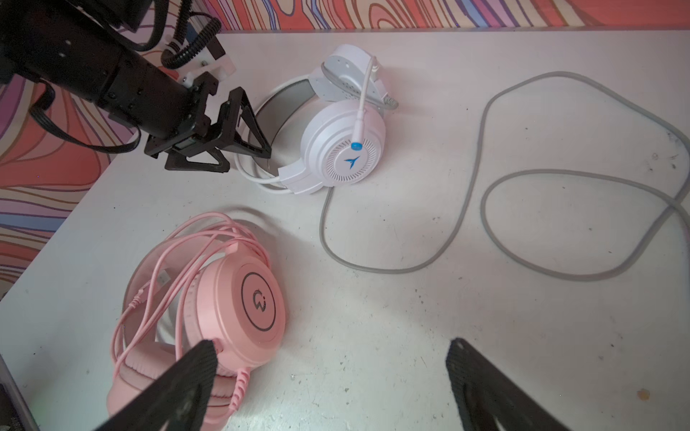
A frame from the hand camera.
If pixel rows were numbered from the bottom of the photo upward, which of the pink headphones @ (231, 309) or the white headphones @ (343, 138) would sit on a higher-numbered row?
Answer: the white headphones
To push the pink headphones @ (231, 309) off the farther of the photo's left and right edges, which side of it do I poke, left or right?
Answer: left
If the camera wanted to lean toward the pink headphones @ (231, 309), which way would it lean, left or right?
Answer: left
